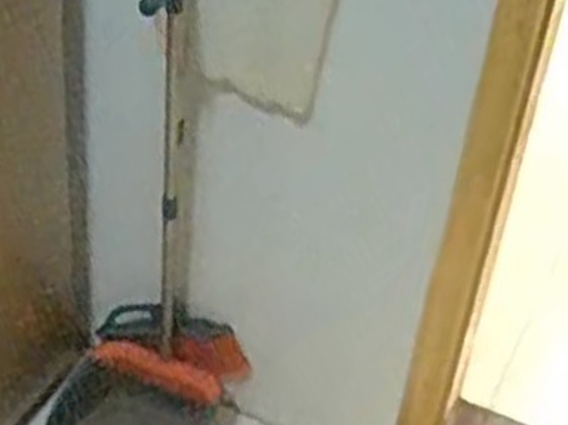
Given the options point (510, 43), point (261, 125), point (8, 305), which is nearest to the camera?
point (510, 43)

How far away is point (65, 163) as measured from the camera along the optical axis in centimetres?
152.3

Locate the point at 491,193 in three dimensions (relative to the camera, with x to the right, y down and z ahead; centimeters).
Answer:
(25.5, -2.4, 135.9)

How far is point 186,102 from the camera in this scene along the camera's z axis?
1463 mm

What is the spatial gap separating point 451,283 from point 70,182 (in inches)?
22.07

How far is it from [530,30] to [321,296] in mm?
632

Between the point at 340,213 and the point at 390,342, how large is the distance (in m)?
0.243

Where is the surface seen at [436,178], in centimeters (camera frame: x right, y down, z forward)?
(21.8, -4.9, 157.6)

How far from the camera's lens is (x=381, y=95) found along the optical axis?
4.816 feet

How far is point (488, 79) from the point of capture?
124.9 cm

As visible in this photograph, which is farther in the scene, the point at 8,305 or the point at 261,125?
the point at 8,305

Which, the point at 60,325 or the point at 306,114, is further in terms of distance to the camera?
the point at 60,325

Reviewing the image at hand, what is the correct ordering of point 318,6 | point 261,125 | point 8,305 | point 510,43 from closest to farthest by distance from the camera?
point 510,43
point 318,6
point 261,125
point 8,305

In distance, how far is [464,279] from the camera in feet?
4.745

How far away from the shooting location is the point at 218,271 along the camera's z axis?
1688 millimetres

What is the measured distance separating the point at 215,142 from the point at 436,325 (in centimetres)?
39.3

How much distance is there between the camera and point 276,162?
1542 mm

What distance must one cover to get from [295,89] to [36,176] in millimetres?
392

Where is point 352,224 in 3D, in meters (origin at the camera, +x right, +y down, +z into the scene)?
(0.101, 0.018, 1.629)

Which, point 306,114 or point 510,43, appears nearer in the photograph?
point 510,43

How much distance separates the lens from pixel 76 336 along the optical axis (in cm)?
171.3

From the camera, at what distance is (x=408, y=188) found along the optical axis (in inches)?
62.54

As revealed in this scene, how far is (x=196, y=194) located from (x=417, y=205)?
1.059 ft
